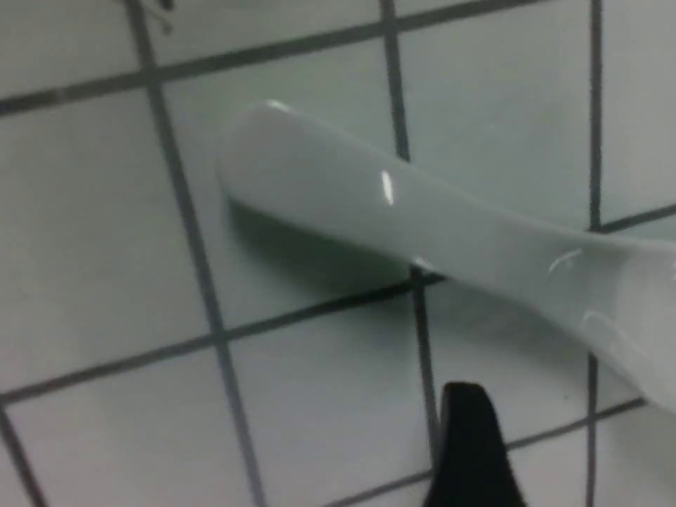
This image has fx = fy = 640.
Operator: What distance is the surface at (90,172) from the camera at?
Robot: About 11.3 cm from the camera.
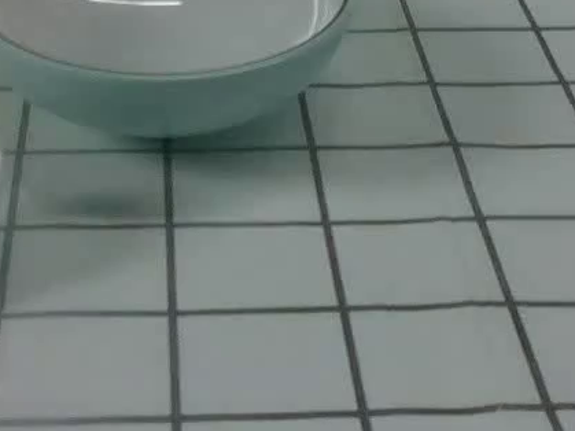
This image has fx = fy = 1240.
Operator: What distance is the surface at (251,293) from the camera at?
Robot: About 35.2 cm from the camera.
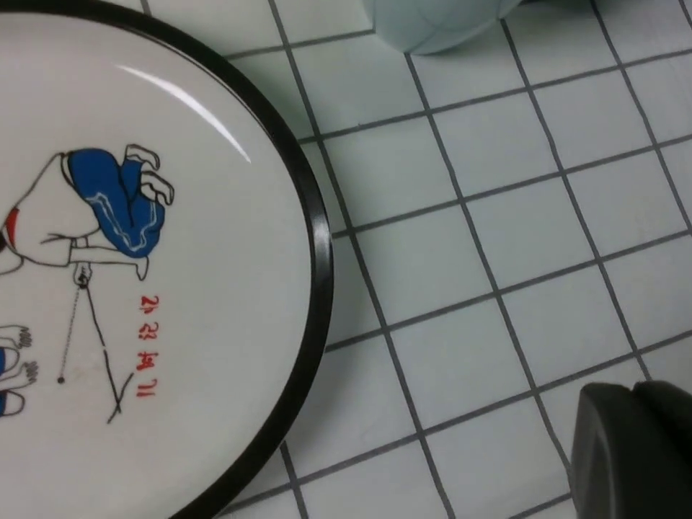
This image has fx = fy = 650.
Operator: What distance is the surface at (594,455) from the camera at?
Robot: About 10.3 cm from the camera.
